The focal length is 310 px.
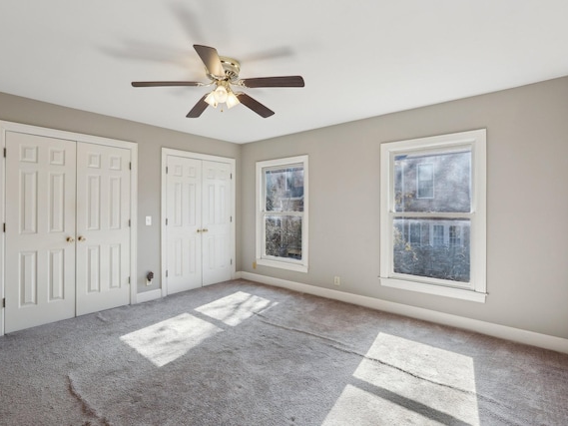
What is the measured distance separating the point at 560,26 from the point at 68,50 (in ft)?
11.3

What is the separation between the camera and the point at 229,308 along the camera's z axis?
394cm

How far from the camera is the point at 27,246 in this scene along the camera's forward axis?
322cm

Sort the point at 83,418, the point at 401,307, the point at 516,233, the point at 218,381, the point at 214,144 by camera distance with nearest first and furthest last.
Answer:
the point at 83,418 < the point at 218,381 < the point at 516,233 < the point at 401,307 < the point at 214,144

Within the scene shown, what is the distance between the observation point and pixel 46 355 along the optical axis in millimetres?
2647

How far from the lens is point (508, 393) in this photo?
225 centimetres

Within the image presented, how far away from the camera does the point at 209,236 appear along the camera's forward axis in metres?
5.10

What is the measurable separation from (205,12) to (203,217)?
3.49 metres

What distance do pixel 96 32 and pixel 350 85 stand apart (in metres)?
2.14

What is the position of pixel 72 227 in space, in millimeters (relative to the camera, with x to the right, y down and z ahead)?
(-2488, 175, 3536)

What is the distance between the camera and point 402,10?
190 centimetres

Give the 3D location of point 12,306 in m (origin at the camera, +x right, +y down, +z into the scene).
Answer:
(-2.84, 0.98, 3.12)

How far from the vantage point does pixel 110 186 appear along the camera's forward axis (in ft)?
12.7

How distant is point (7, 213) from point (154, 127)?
2.03 metres

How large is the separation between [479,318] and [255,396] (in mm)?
2533

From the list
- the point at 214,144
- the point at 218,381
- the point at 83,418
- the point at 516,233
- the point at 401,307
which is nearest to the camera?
the point at 83,418

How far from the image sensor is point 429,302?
3.63 meters

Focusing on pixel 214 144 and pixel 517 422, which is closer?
pixel 517 422

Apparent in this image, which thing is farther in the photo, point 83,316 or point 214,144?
point 214,144

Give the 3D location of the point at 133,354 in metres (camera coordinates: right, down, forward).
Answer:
(-1.34, 1.26, 2.69)

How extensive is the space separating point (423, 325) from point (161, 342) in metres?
2.78

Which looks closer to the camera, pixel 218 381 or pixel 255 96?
pixel 218 381

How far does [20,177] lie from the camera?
3.17 m
